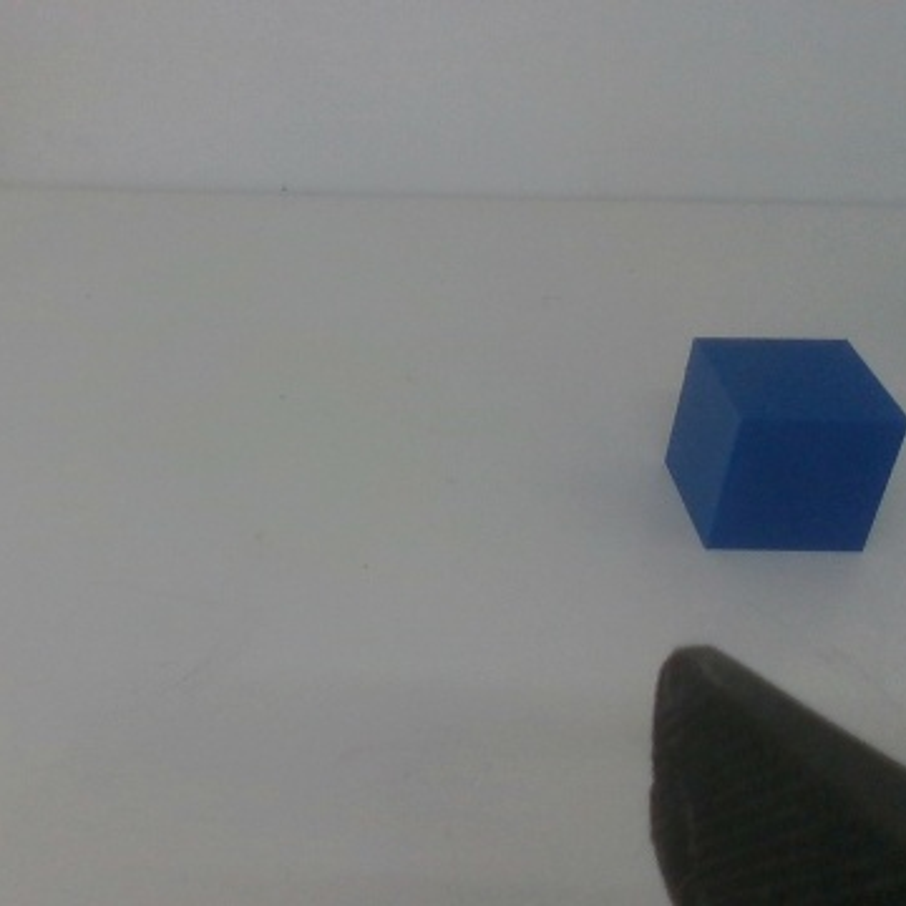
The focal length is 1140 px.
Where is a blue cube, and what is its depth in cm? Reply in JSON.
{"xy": [791, 419], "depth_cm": 33.3}
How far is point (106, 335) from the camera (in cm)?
48.8
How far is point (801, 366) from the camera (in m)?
0.358
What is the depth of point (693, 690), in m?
0.106
